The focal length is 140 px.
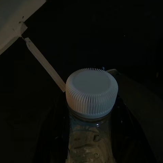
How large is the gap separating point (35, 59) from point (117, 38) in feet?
1.18

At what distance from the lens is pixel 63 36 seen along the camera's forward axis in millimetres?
574

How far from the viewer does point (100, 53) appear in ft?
1.90

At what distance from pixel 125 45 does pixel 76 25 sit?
8.44 inches

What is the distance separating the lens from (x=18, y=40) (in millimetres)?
575

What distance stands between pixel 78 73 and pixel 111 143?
1.69 inches

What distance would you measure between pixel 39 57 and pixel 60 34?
134mm

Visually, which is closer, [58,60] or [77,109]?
[77,109]

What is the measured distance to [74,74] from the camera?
0.08m

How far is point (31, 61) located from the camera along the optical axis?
0.60 metres

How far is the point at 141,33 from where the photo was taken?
1.812 ft

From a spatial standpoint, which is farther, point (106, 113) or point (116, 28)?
point (116, 28)

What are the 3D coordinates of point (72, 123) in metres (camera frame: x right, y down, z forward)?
(-0.005, 0.023, 0.076)

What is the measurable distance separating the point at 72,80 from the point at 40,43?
56.2cm

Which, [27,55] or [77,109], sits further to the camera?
[27,55]

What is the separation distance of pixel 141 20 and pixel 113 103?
575mm

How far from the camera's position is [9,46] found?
58.2 cm

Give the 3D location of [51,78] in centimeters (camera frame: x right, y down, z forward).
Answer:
(-12.8, -1.1, 60.4)

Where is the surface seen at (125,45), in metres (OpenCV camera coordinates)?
(0.181, -0.148, 0.568)

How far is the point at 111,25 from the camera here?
1.820 feet

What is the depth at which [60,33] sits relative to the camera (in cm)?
57.2
